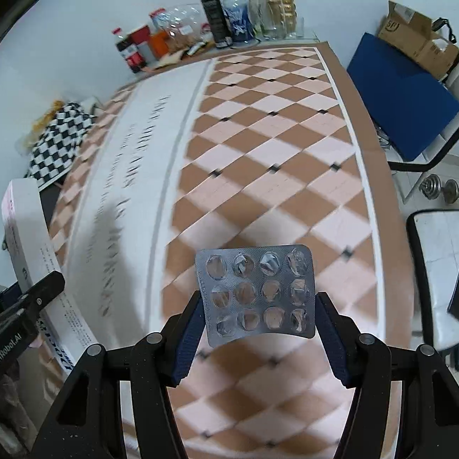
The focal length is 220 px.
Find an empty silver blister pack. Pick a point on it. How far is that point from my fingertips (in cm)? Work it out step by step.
Where the fingertips would meet: at (262, 300), depth ≈ 12.9 cm
Empty silver blister pack: at (257, 292), depth ≈ 12.1 cm
Forward = object depth - fingertip depth = 12.1 - 12.9 = -0.8 cm
Right of the fingertips ≈ -0.3 cm
Down from the fingertips ≈ -0.7 cm
Distance = sqrt(forward^2 + right^2 + down^2) = sqrt((-0.8)^2 + (-0.3)^2 + (-0.7)^2) = 1.1 cm
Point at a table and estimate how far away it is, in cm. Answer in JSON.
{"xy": [262, 141], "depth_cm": 31.4}
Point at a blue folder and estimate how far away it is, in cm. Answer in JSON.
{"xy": [403, 95], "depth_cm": 46.4}
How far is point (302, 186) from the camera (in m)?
0.277
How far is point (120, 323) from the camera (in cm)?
24.7
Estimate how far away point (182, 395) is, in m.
0.208
